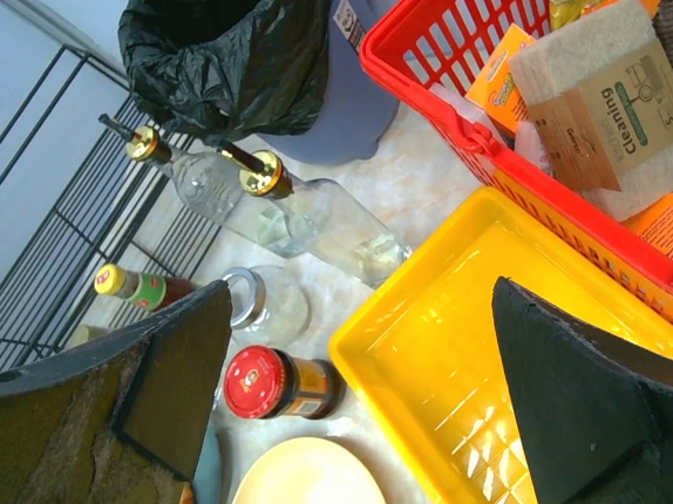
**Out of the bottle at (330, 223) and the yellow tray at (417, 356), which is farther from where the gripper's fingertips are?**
The yellow tray.

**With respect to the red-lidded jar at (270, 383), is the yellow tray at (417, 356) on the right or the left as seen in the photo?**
Right.

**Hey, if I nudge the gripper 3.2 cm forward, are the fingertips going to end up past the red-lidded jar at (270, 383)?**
No.

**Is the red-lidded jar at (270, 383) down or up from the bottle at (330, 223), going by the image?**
Down.

